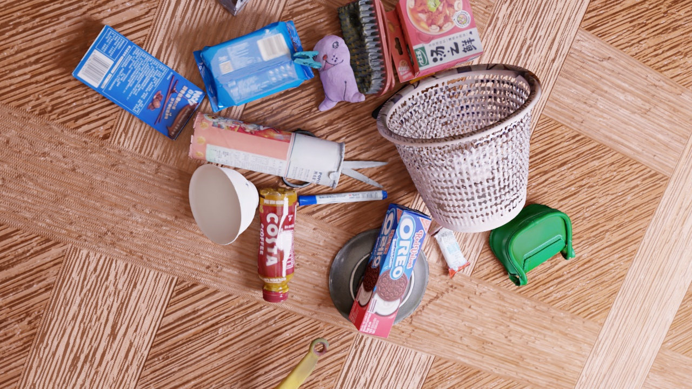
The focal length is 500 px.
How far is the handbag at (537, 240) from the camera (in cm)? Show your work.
Edge pixels: (497, 259), (569, 218)
Actual size across the line of sight ≈ 14.4 cm
Apparent size = √((569 − 497)² + (259 − 218)²) = 83 px
Depth = focal length × actual size / apparent size = 500 × 14.4 / 83 = 86.7 cm
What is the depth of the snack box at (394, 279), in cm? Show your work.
Edge pixels: (411, 208), (367, 333)
Actual size across the line of sight ≈ 21.1 cm
Apparent size = √((411 − 367)² + (333 − 208)²) = 133 px
Depth = focal length × actual size / apparent size = 500 × 21.1 / 133 = 79.3 cm
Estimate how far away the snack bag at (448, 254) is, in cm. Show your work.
Edge pixels: (438, 226), (460, 270)
Actual size across the line of sight ≈ 8.4 cm
Apparent size = √((460 − 438)² + (270 − 226)²) = 49 px
Depth = focal length × actual size / apparent size = 500 × 8.4 / 49 = 85.7 cm
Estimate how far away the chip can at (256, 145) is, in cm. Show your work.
Edge pixels: (192, 134), (342, 165)
Actual size across the line of sight ≈ 22.2 cm
Apparent size = √((342 − 192)² + (165 − 134)²) = 153 px
Depth = focal length × actual size / apparent size = 500 × 22.2 / 153 = 72.5 cm
